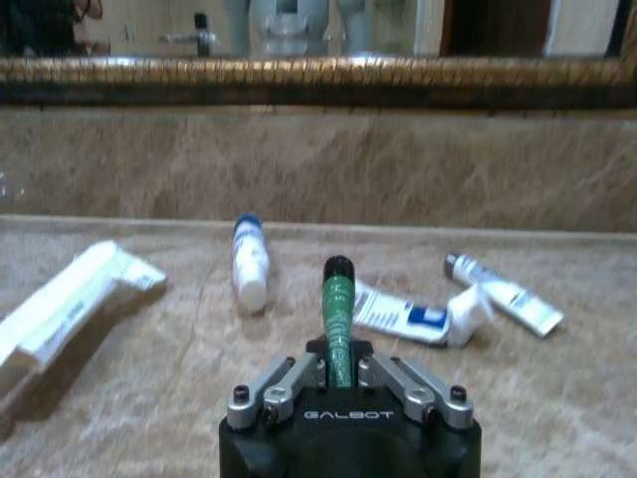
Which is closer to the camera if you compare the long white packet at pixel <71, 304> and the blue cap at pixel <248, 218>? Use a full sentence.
From the camera's viewpoint, the closer of the long white packet at pixel <71, 304> and the blue cap at pixel <248, 218> is the long white packet.
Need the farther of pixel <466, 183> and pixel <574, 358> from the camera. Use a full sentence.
Seen from the camera, of pixel <466, 183> and pixel <574, 358> the further one is pixel <466, 183>.
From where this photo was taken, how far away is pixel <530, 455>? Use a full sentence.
Seen from the camera, pixel <530, 455> lies at a depth of 7.7 inches.
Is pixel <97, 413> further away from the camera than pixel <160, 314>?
No
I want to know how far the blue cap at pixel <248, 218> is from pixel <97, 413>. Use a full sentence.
The Euclidean distance from the blue cap at pixel <248, 218> to pixel <97, 413> measures 8.6 inches.
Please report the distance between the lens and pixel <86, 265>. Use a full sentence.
Pixel <86, 265> has a depth from the camera of 11.3 inches.
